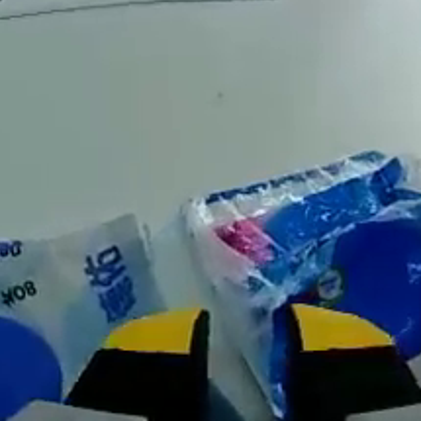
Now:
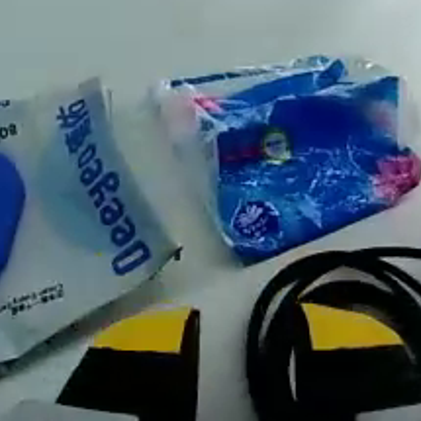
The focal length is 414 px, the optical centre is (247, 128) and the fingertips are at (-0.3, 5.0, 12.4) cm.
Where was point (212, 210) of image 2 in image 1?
[260, 377]
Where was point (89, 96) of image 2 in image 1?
[124, 244]
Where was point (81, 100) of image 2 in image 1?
[113, 248]
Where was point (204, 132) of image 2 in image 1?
[252, 290]
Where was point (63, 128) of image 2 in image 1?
[95, 286]
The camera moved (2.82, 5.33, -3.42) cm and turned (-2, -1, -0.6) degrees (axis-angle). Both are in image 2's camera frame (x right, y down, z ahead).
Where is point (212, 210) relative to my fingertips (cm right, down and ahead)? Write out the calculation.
In image 1: (260, 377)
Lens distortion: too large to triangulate
Depth by eye ~ 17.3 cm
Right of the camera = (x - centre x) * depth / focal length = (212 - 247) * 17.3 / 414 = -1.5 cm
Down from the camera = (y - centre y) * depth / focal length = (210 - 128) * 17.3 / 414 = 3.4 cm
From the fingertips = (right, down, depth) - fingertips = (-1.5, 3.4, 17.3) - (-0.3, 5.0, 12.4) = (-1.2, -1.6, 4.9) cm
Would the fingertips close on that exact spot? no
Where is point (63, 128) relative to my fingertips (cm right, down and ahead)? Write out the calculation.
In image 1: (95, 286)
Lens distortion: too large to triangulate
Depth by eye ~ 17.5 cm
Right of the camera ~ -8.3 cm
Down from the camera ~ 0.0 cm
From the fingertips = (right, down, depth) - fingertips = (-8.3, 0.0, 17.5) - (-0.3, 5.0, 12.4) = (-8.0, -5.0, 5.1) cm
Would the fingertips close on that exact spot? no
